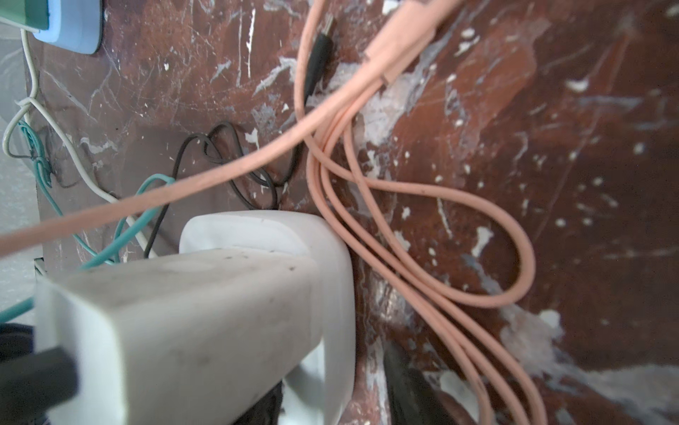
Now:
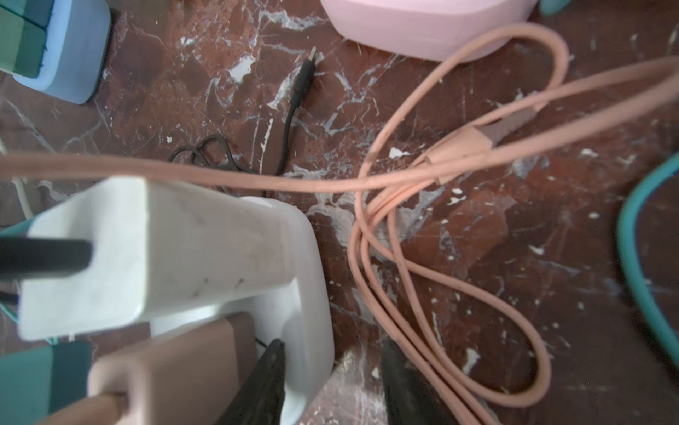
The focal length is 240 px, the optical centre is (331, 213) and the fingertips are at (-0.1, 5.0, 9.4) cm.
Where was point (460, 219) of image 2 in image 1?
[472, 69]
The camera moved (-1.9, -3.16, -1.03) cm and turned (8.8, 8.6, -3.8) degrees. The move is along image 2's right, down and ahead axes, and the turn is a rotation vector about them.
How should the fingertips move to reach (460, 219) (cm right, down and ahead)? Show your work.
In image 1: (472, 69)
Lens distortion: small, but non-square pixels can throw off triangulation
Estimated depth ≈ 10.4 cm
Right of the camera = (x - centre x) * depth / focal length = (460 - 331) * 10.4 / 240 = 5.6 cm
Down from the camera = (y - centre y) * depth / focal length = (219 - 213) * 10.4 / 240 = 0.3 cm
Offset = (right, down, depth) - fingertips = (5.6, 0.3, 10.4) - (-0.1, 5.0, 9.4) = (5.7, -4.7, 1.0) cm
Between the fingers? no
